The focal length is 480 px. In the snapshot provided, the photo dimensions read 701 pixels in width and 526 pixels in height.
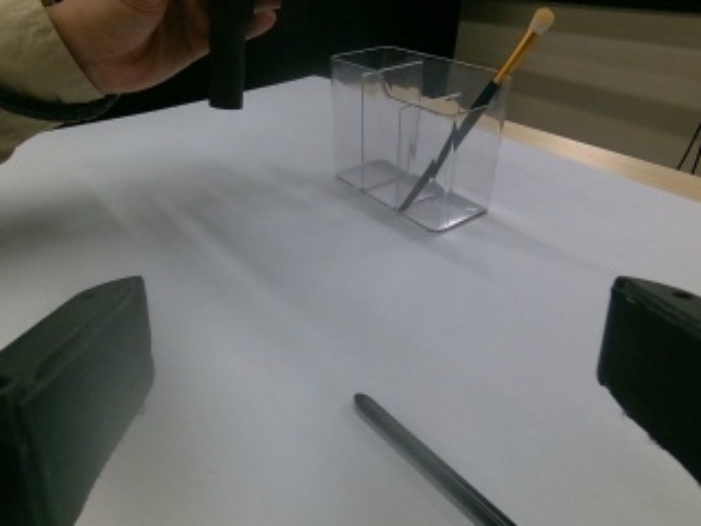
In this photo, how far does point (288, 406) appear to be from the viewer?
21.6 cm

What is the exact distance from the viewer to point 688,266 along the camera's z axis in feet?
0.998

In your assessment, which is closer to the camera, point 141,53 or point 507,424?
point 507,424

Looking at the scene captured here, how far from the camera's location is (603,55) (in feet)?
4.313

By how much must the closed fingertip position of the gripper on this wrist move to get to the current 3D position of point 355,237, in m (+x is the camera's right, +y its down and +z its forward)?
(0.000, -0.026, 0.223)

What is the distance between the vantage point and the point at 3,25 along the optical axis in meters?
0.275

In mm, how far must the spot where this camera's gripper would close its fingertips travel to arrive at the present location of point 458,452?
117

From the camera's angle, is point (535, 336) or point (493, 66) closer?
point (535, 336)

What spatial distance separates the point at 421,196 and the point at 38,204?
31.3 cm

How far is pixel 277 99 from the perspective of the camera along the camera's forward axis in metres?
0.616

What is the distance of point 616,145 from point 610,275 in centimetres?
128.8

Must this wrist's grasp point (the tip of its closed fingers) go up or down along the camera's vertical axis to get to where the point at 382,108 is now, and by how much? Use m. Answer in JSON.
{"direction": "up", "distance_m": 0.116}

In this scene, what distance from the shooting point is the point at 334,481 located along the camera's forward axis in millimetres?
187

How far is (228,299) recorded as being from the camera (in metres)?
0.281

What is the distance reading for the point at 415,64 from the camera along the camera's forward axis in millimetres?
360

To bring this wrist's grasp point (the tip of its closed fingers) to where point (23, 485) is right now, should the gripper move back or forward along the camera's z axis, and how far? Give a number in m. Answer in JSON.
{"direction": "back", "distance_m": 0.059}

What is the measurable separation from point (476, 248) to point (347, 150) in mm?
135

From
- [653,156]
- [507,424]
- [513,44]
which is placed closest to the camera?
[507,424]

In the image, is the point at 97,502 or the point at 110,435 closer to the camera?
the point at 110,435

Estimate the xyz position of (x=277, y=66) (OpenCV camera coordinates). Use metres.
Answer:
(-0.159, -0.423, 1.019)

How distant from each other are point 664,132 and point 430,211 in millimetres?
1262

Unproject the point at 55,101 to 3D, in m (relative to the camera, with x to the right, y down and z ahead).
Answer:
(-0.194, -0.106, 0.303)

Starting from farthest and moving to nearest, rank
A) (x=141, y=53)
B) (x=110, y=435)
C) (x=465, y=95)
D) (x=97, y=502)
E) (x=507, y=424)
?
(x=465, y=95) → (x=141, y=53) → (x=507, y=424) → (x=97, y=502) → (x=110, y=435)

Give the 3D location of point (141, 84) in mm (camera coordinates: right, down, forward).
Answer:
(-144, -123, 319)

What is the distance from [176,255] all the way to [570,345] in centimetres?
24.7

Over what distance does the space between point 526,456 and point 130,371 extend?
0.173 meters

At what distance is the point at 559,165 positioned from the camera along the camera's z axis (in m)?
0.432
